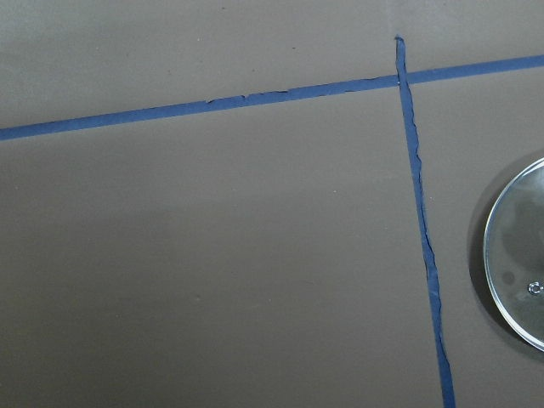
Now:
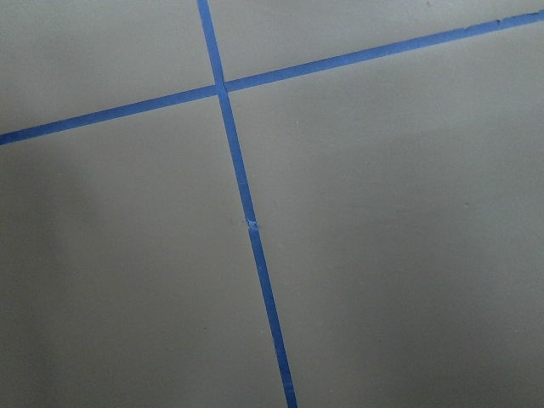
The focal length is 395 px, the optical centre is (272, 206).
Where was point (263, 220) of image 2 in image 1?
out of view
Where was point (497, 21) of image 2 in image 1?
[242, 97]
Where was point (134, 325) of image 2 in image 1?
out of view
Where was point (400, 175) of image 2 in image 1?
[126, 256]
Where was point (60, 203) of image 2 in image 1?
out of view
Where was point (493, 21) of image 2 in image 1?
[238, 97]
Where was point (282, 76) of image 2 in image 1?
[6, 137]
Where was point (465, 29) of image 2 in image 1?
[207, 102]
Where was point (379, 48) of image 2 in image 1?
[113, 114]
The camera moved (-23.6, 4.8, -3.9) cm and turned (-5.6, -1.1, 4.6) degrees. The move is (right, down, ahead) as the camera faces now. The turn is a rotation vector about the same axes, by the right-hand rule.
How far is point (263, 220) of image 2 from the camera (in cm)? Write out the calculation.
Match in image 1: out of view, so can't triangulate
Estimated depth ≈ 38.4 cm
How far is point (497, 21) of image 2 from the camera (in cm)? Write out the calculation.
Match in image 1: (242, 97)
Lens distortion: small
Without the rotation = (242, 97) rotated by (5.6, 1.1, -4.6) degrees = (238, 57)
Disparity in x = 238 - 497 = -259 px
Pixels from centre = 238 - 272 = -34 px
Depth = (focal length · move right - pixels from centre · move ahead) / disparity = (395 · (-23.6) - (-34) · (-3.9)) / (-259) = (-9322 - 132.6) / (-259) = -9454.6 / (-259) = 36.5 cm
